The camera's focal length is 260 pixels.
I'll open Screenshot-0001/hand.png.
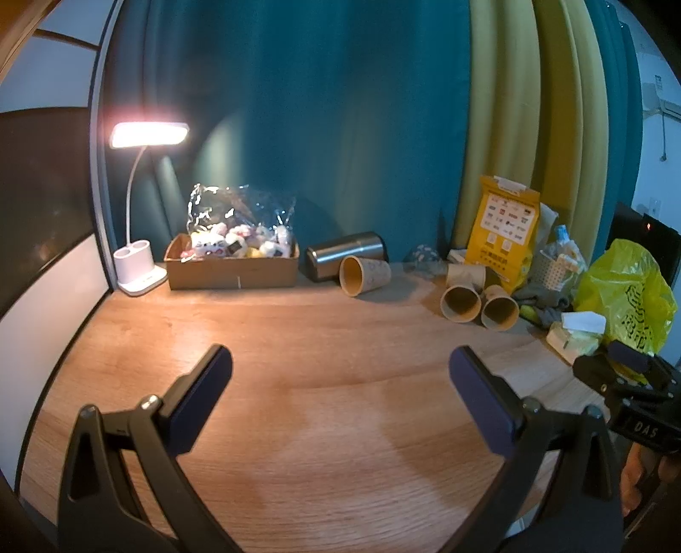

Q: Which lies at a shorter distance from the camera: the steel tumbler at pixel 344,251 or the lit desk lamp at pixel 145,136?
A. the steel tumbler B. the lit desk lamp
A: B
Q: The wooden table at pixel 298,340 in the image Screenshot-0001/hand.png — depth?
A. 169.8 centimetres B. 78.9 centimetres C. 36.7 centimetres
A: C
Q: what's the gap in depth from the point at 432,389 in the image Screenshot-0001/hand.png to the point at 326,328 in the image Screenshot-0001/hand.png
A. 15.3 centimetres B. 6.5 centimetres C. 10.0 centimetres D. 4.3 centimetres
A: C
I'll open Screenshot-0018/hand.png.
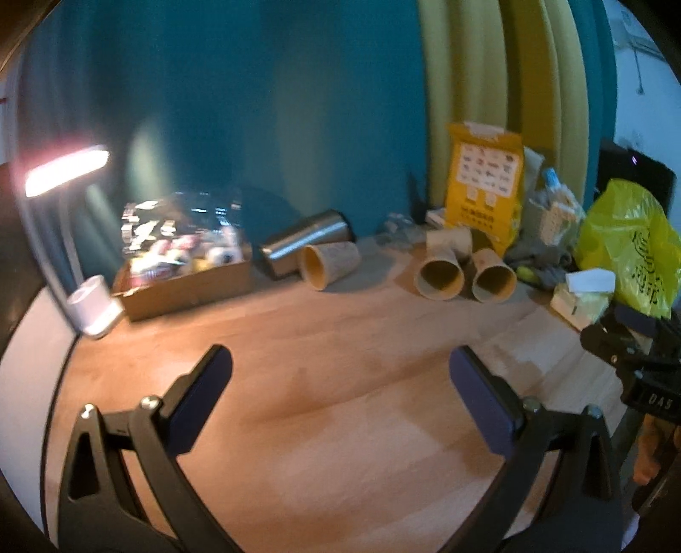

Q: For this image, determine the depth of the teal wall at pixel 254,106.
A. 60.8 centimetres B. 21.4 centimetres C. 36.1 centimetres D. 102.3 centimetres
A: C
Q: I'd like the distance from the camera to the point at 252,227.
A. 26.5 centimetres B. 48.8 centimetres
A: B
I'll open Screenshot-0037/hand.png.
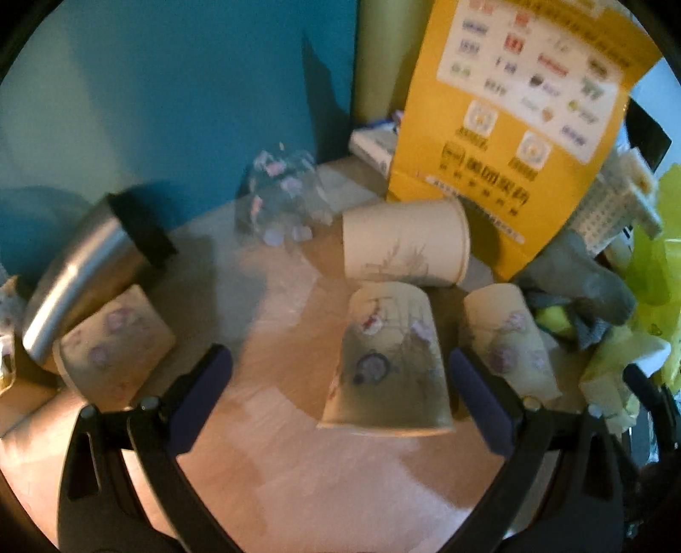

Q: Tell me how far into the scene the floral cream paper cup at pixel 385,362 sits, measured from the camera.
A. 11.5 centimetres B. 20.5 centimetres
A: A
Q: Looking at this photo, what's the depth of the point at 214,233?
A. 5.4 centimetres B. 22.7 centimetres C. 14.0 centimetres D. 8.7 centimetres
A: B
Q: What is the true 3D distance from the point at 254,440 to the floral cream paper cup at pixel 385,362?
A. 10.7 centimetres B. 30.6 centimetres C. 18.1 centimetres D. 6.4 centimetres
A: A
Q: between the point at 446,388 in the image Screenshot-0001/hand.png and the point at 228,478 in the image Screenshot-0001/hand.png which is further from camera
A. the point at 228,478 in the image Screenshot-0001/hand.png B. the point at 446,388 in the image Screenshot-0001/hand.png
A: B
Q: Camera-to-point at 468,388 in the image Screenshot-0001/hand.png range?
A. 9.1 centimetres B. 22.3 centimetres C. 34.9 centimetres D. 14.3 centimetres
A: A
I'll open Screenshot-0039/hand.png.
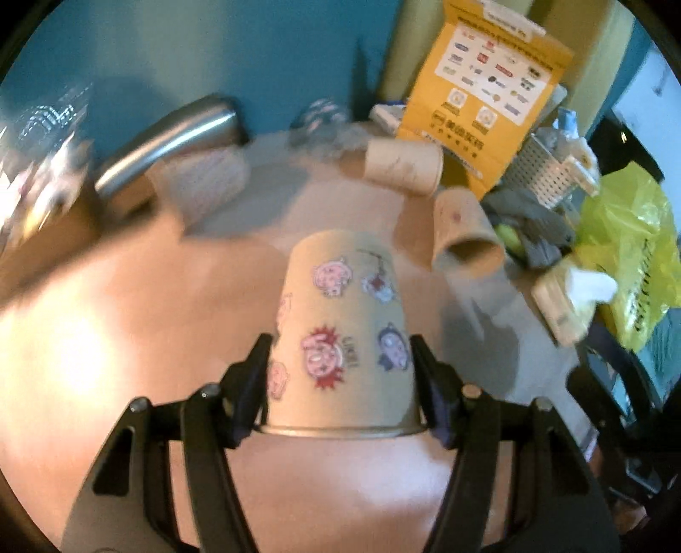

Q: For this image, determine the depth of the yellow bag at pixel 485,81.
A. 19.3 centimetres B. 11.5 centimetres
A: A
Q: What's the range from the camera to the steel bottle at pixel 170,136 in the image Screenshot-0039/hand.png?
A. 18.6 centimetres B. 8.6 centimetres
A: A
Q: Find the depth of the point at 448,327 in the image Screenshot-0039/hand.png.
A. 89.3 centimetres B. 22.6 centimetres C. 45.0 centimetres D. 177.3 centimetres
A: B
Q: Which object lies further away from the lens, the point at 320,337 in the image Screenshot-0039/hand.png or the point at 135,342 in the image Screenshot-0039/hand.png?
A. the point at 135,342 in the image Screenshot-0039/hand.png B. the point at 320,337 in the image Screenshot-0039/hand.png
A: A
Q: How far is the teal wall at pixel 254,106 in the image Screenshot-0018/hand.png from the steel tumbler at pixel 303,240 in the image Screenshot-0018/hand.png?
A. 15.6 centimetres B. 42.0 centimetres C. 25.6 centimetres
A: C
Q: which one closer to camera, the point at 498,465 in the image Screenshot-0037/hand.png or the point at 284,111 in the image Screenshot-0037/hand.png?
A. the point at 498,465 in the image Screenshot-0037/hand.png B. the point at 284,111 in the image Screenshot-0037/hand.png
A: A
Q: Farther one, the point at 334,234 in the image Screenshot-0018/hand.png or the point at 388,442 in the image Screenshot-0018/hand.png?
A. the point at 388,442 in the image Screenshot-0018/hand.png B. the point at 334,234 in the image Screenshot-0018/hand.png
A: B
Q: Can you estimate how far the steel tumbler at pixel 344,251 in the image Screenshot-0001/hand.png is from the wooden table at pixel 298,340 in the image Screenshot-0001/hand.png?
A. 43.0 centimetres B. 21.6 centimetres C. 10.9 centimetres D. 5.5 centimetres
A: B
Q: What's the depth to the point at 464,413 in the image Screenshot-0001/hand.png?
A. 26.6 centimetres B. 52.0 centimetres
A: A
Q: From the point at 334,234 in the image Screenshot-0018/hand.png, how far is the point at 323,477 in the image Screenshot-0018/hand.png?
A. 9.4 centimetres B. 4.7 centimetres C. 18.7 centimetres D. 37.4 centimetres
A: D
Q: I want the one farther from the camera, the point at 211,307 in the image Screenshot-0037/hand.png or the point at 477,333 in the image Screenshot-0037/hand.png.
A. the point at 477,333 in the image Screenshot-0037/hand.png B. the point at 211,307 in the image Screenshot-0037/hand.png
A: B
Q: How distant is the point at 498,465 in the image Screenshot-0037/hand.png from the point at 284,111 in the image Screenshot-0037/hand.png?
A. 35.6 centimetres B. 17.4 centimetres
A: A
